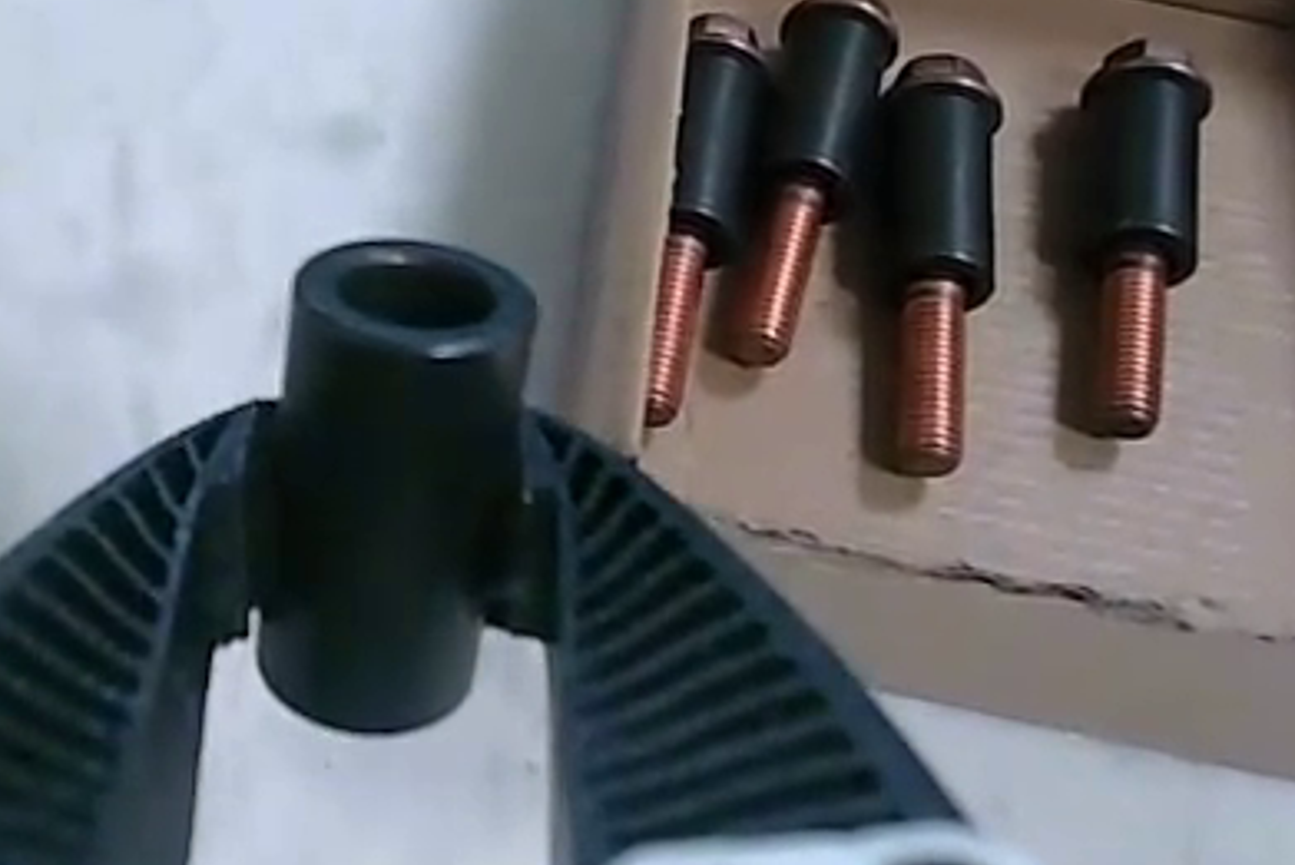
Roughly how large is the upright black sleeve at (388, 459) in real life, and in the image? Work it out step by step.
Real size ~ 4.3 cm
Edges: (372, 734), (401, 241)
Size in the image = sqrt((401 - 372)**2 + (734 - 241)**2) = 494 px
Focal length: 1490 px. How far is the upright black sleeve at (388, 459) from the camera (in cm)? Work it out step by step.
Depth = focal length * real size / size in the image = 1490 * 4.3 / 494 = 13.0 cm
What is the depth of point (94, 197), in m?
0.245
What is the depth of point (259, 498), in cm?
12.5
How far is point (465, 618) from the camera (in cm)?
12.9
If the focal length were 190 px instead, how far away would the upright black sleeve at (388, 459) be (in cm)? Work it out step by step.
Depth = focal length * real size / size in the image = 190 * 4.3 / 494 = 1.7 cm
